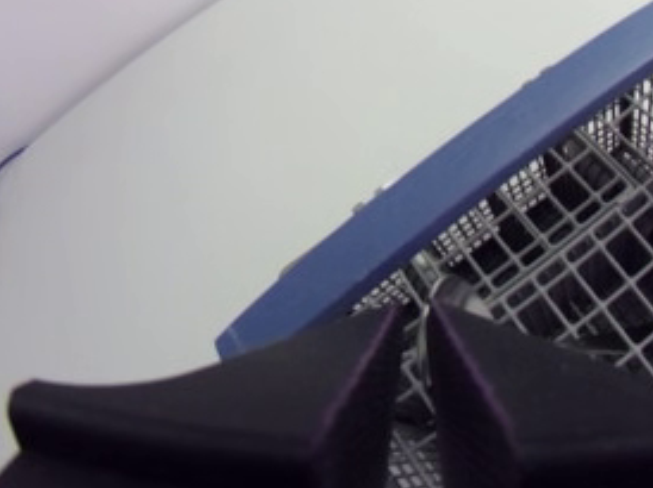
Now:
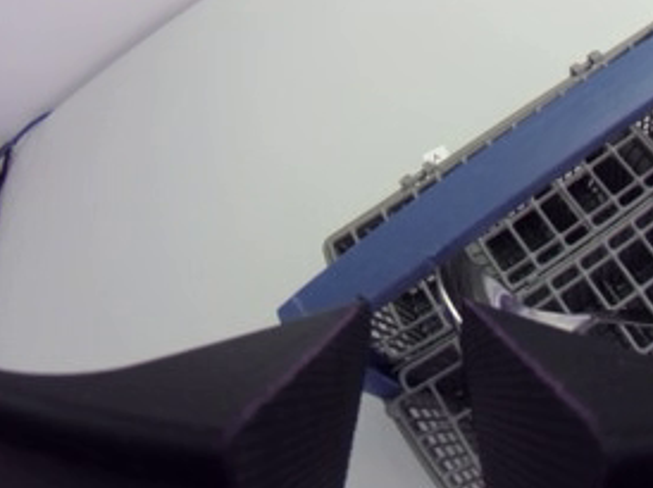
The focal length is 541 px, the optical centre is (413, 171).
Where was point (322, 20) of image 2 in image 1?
[286, 51]
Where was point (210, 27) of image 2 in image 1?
[178, 60]
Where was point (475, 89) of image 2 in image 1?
[435, 115]
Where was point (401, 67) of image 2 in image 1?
[362, 96]
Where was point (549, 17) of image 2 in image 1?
[510, 40]
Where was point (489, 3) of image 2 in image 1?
[450, 28]
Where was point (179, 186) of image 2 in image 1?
[148, 220]
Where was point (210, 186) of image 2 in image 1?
[177, 220]
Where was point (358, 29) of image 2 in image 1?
[321, 59]
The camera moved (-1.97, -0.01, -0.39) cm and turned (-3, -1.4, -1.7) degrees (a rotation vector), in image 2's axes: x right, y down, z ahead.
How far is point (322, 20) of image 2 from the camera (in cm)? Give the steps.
Match in image 1: (286, 51)
Lens distortion: too large to triangulate
Depth by eye: about 51.8 cm
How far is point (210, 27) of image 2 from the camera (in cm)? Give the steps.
Match in image 1: (178, 60)
Lens distortion: too large to triangulate
Depth by eye: about 58.4 cm
